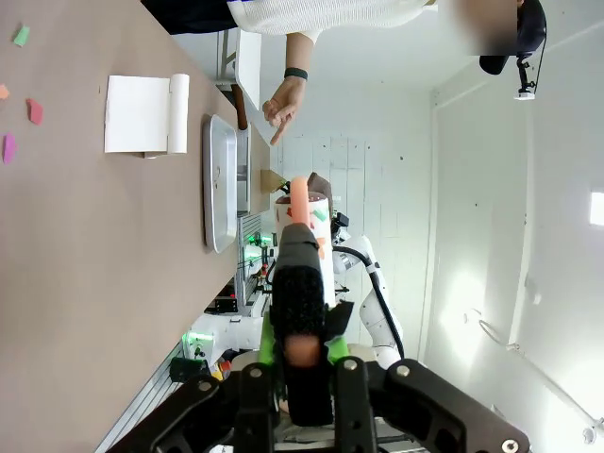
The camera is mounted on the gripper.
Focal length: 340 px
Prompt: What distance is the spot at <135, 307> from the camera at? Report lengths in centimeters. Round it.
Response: roughly 46 centimeters

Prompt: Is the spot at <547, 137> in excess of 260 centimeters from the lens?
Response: no

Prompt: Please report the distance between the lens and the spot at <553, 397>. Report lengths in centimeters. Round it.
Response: roughly 165 centimeters

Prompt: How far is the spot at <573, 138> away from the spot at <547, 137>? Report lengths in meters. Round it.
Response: roughly 0.26 meters

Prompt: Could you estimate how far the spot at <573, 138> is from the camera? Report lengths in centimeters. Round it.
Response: roughly 155 centimeters

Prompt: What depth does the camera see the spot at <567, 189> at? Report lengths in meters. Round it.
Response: roughly 1.66 meters

